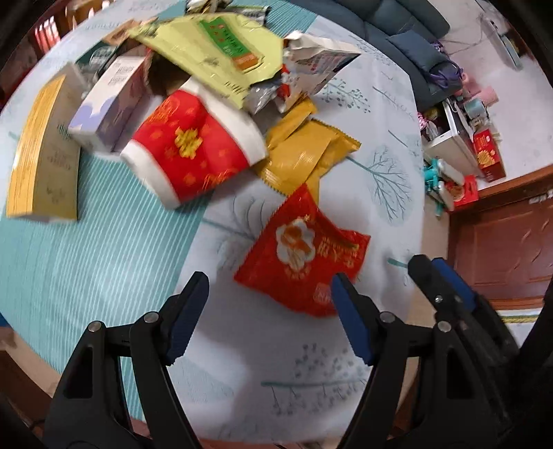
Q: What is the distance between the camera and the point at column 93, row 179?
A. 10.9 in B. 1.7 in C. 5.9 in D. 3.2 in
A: C. 5.9 in
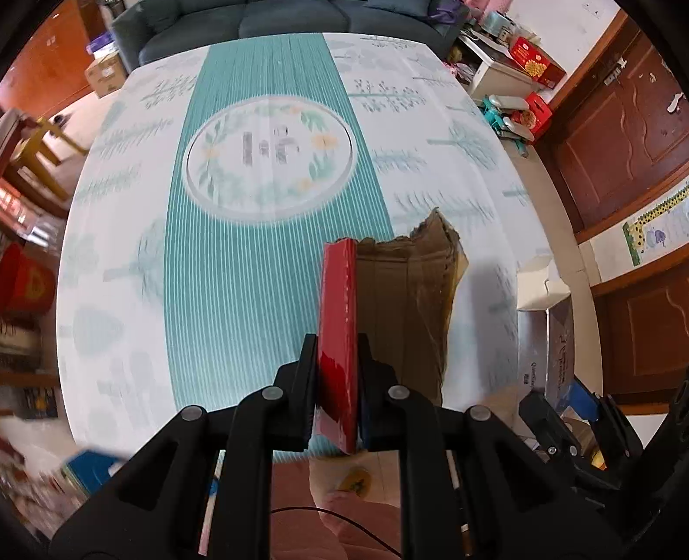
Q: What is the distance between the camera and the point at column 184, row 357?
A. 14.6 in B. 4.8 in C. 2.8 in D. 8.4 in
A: D. 8.4 in
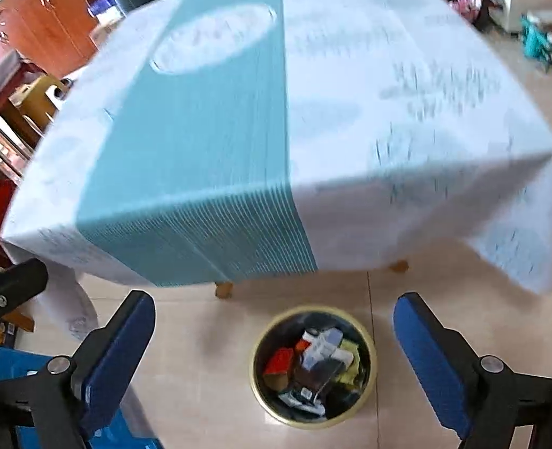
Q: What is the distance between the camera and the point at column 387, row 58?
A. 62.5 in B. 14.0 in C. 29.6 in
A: B. 14.0 in
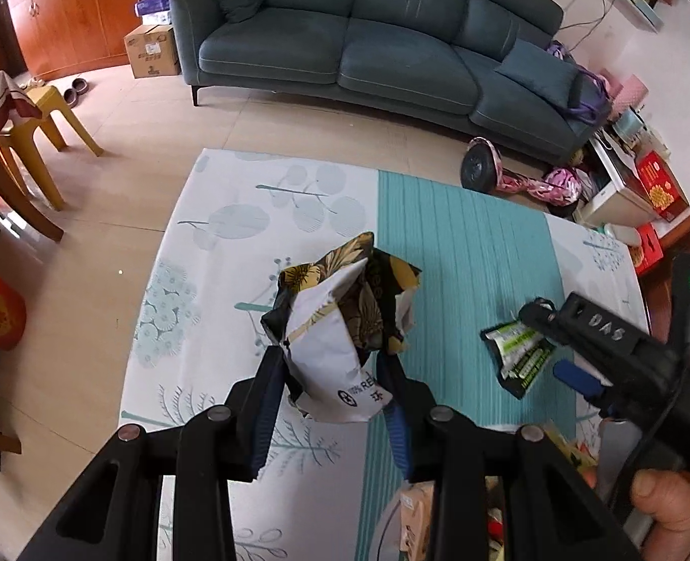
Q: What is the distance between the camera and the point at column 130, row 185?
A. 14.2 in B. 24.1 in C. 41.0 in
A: C. 41.0 in
